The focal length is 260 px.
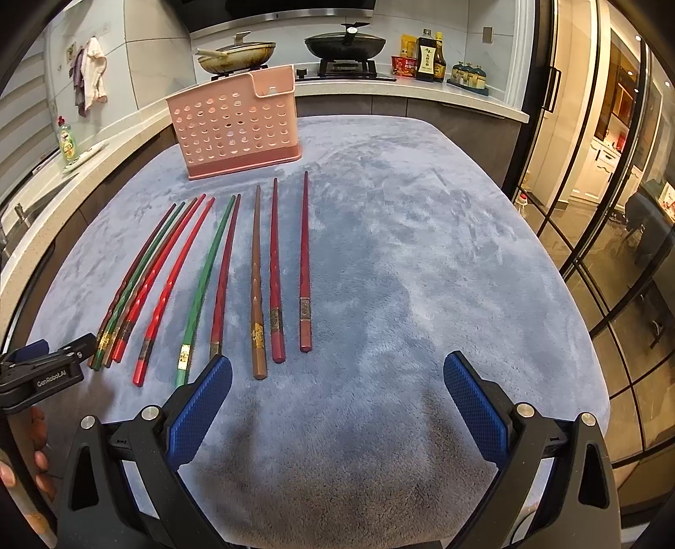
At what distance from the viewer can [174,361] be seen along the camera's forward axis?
0.518ft

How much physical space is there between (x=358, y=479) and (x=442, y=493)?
49mm

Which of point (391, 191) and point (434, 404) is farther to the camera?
point (391, 191)

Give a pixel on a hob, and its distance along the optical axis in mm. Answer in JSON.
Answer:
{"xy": [346, 69], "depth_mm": 785}

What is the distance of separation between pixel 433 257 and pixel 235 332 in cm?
16.9

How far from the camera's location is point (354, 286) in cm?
19.6

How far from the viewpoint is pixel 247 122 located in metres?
0.288

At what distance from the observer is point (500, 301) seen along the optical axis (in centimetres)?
18.2

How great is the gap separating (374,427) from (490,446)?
7.9 cm

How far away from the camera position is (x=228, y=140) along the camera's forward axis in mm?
303

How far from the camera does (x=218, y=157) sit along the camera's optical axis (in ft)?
1.051

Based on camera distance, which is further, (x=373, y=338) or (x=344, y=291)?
(x=344, y=291)

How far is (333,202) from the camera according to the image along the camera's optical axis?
268 millimetres

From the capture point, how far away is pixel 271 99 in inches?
10.66

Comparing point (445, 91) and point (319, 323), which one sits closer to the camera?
point (319, 323)

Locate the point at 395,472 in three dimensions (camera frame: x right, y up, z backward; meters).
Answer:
(0.031, -0.103, -0.113)

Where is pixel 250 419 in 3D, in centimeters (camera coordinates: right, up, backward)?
(-5.3, -8.1, -13.5)

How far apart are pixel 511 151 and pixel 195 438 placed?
122.8cm
